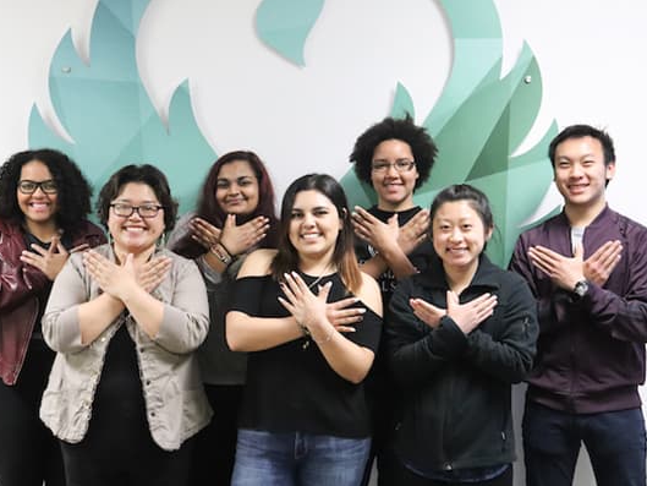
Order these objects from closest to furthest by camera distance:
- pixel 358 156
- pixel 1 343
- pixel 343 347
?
pixel 343 347 < pixel 1 343 < pixel 358 156

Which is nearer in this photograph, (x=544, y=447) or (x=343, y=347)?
(x=343, y=347)

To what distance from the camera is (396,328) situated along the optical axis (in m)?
1.97

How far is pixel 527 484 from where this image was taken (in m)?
2.40

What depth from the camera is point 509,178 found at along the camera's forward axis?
2789 millimetres

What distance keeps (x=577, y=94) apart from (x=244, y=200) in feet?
5.77

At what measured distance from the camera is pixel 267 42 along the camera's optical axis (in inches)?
109

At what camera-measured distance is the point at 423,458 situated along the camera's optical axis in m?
1.86

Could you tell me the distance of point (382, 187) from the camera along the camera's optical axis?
97.7 inches

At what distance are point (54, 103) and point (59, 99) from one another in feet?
0.10

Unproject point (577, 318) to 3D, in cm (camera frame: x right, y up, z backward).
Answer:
(104, -31, -226)

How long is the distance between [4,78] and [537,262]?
2.69m

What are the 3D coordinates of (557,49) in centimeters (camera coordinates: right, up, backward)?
(117, 97, -279)

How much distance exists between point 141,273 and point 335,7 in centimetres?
173

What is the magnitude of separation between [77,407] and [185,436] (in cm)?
37

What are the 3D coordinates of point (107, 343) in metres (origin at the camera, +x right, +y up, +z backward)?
(-0.73, -0.34, -1.83)

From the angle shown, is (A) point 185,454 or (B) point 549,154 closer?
(A) point 185,454

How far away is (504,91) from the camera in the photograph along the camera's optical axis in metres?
2.78

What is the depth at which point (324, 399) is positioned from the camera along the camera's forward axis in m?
1.86

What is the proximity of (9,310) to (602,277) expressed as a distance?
7.76 ft

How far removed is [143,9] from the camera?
9.02 feet

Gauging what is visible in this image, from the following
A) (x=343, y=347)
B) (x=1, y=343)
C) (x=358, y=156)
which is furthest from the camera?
(x=358, y=156)
